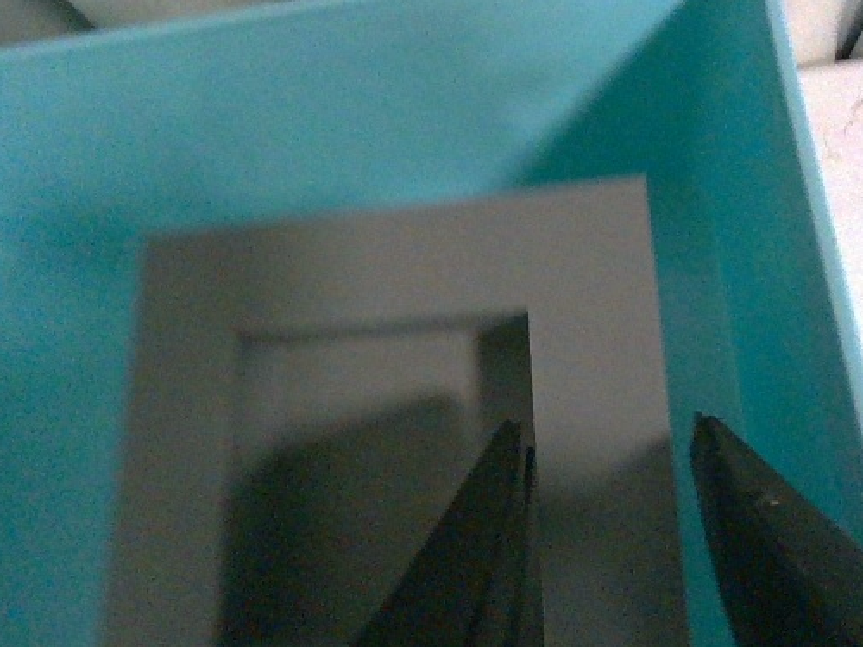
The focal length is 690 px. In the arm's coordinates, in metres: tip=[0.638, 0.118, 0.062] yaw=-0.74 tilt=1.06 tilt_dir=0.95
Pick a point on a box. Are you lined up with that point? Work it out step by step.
Box: at (314, 80)
Going straight down, the gripper lands at: (576, 431)
Gap right in the picture ~ -0.080 m
Gap up in the picture ~ 0.123 m
Picture right, in the arm's axes = (cos(yaw), sin(yaw)) = (cos(-0.74), sin(-0.74)) = (0.738, -0.674)
Picture up, in the arm's axes = (-sin(yaw), cos(yaw)) = (0.674, 0.738)
Move = gap right * picture right + gap up * picture up = -0.080 * (0.738, -0.674) + 0.123 * (0.674, 0.738) = (0.024, 0.145) m
New position = tip + move = (0.638, 0.118) + (0.024, 0.145) = (0.662, 0.263) m
Distance to move = sqrt(0.024**2 + 0.145**2) = 0.147 m
Lined up (within 0.02 m)? 0.147 >= 0.02, so no
